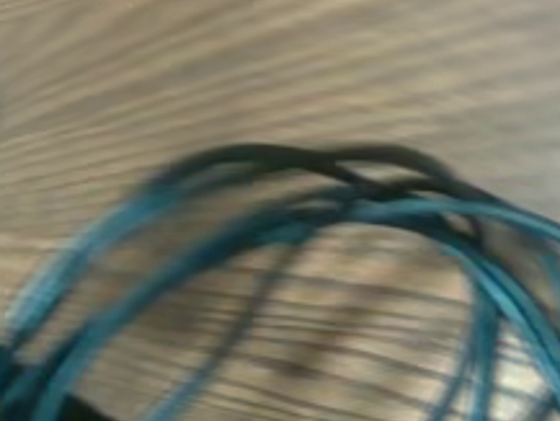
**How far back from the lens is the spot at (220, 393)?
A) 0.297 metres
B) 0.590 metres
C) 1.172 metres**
A) 0.297 metres

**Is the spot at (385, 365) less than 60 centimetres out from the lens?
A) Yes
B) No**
A) Yes

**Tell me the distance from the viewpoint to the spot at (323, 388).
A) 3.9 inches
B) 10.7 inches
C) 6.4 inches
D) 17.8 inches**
B) 10.7 inches

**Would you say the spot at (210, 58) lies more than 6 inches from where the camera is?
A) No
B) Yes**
B) Yes

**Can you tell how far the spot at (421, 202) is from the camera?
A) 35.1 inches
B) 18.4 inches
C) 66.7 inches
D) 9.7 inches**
D) 9.7 inches

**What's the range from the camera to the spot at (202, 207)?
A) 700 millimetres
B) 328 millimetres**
B) 328 millimetres

